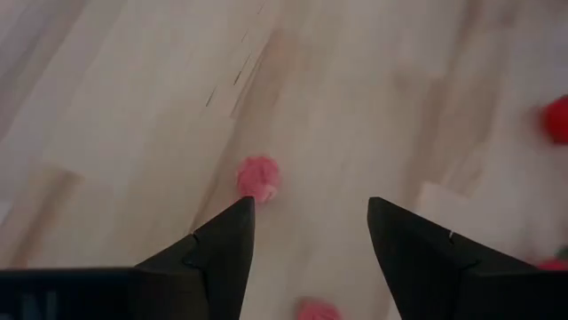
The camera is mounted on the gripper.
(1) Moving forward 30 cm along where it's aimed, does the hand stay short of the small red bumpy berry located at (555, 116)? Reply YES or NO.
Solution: NO
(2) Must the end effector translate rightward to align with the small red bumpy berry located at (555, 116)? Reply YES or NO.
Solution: YES
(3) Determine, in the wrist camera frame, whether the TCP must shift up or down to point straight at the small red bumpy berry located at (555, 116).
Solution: up
